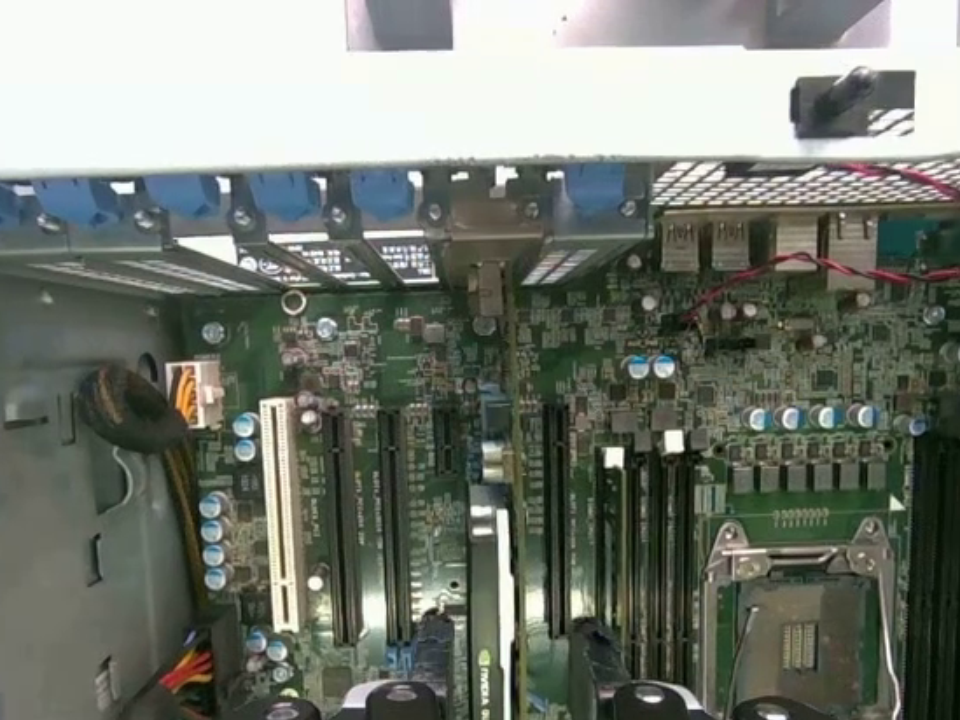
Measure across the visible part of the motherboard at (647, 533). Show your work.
Physical span ≈ 27.3 cm
Edge pixels: (207, 573), (914, 510)
Span in the image = sqrt((914 - 207)^2 + (573 - 510)^2) = 710 px
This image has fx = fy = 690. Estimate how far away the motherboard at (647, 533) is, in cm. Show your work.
Depth = focal length * physical span / span in the image = 690 * 27.3 / 710 = 26.5 cm
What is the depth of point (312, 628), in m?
0.27
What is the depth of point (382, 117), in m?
0.10
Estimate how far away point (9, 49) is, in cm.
25.9
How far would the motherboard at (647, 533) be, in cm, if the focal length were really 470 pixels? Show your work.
Depth = focal length * physical span / span in the image = 470 * 27.3 / 710 = 18.1 cm
